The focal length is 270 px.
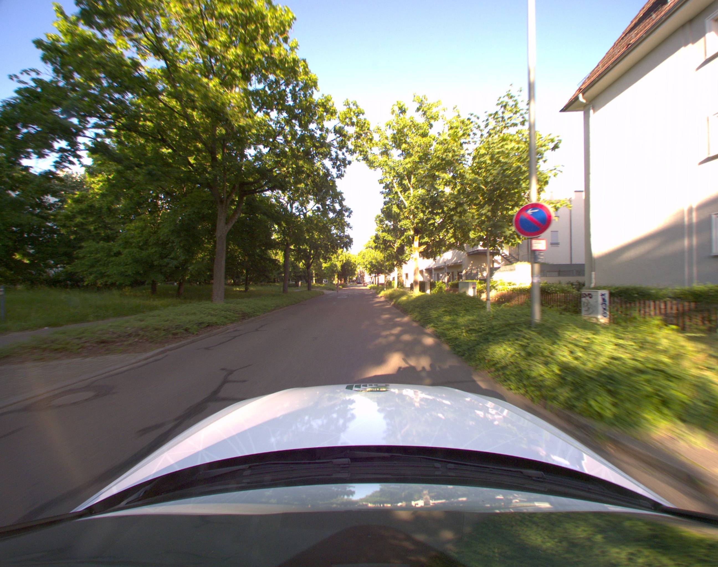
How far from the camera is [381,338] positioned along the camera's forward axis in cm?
731

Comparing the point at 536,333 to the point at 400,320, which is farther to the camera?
the point at 400,320

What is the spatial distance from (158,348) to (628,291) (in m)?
12.6

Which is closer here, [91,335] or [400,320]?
[91,335]

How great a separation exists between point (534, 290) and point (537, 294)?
0.22 m

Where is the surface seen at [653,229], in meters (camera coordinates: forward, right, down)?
(10.11, 10.90, -1.97)

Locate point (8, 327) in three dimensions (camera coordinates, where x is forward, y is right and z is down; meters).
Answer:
(8.03, -10.64, 1.34)

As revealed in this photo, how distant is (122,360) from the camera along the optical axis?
5.57 meters

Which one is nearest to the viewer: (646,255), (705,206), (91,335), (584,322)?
(584,322)

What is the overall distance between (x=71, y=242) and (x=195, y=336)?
2164 cm

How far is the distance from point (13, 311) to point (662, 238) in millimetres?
23090

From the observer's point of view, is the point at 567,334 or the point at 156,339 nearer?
the point at 567,334

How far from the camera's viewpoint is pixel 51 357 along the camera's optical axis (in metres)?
5.48

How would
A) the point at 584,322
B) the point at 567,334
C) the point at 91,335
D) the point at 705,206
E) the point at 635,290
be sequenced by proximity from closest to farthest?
the point at 567,334, the point at 584,322, the point at 91,335, the point at 635,290, the point at 705,206

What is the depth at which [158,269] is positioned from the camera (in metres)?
15.5

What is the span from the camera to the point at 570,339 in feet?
13.1

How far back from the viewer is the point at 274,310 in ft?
48.6

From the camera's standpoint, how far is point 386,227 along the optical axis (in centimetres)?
3262

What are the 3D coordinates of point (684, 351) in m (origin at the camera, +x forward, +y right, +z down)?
(3.51, 4.19, 0.90)

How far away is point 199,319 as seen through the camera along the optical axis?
8.69m

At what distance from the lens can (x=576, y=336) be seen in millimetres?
3966

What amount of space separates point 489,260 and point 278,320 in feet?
27.3

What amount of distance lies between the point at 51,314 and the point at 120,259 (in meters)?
5.93
